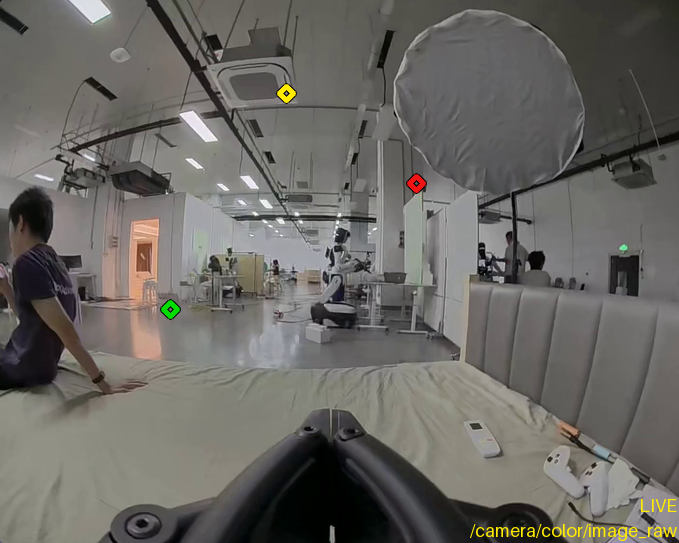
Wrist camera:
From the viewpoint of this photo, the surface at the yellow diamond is 3.20 m away.
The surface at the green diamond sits 5.24 m from the camera.
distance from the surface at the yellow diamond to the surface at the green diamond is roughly 4.87 m
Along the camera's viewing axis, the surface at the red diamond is 6.28 m out.
